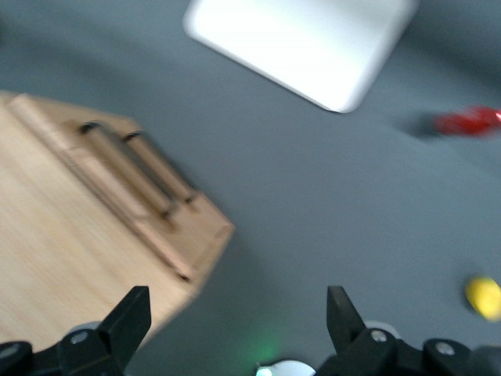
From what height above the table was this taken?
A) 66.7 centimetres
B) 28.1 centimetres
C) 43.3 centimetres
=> A
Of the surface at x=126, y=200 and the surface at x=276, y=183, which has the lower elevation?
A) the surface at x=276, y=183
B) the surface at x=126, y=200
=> A
